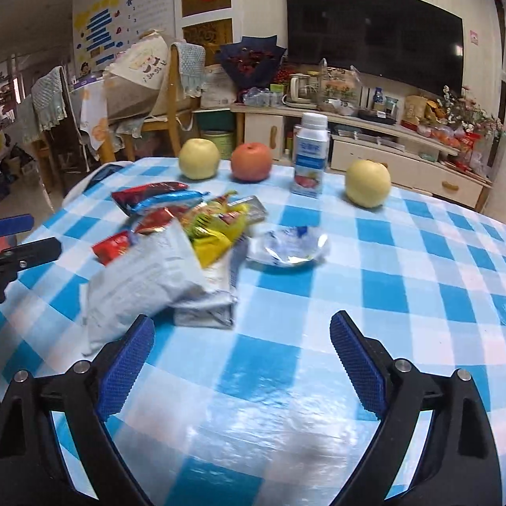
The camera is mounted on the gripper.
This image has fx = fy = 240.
Q1. How wide do my fingers need to spread to hold the red apple near (x=252, y=159), in inches? Digits only.
A1. 2.9

Q2. Which object has the greater depth, the yogurt bottle or the red apple near (x=252, y=159)?
A2. red apple

Q3. depth of the small red snack wrapper near (x=127, y=198)
(in inches) Digits only.
A3. 11.8

